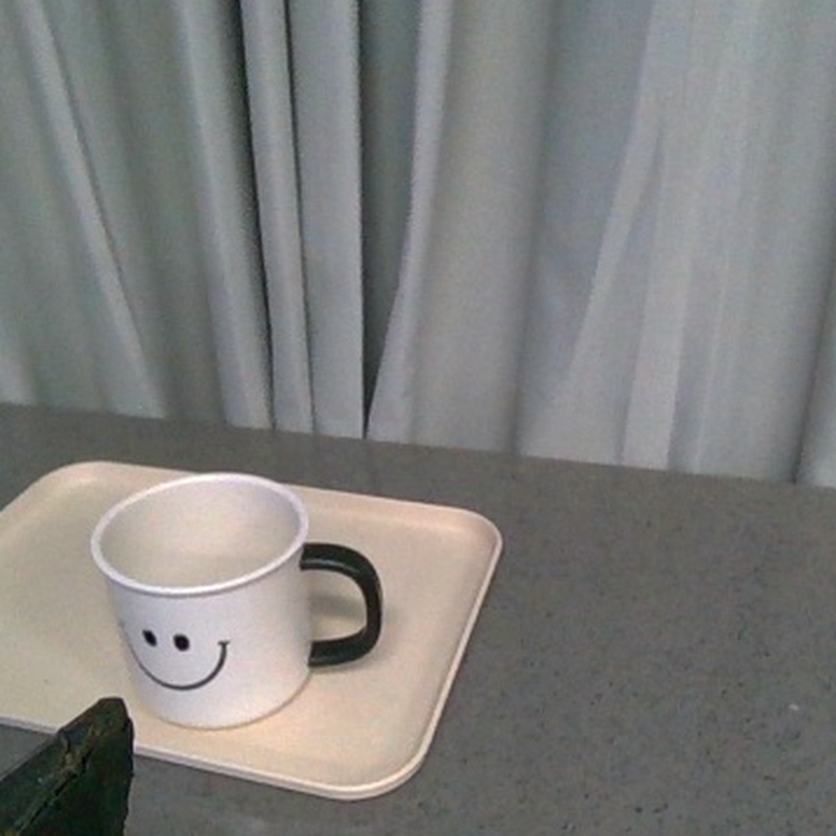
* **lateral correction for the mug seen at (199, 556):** Left
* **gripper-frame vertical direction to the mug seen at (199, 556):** Down
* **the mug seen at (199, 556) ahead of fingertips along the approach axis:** 32.1 cm
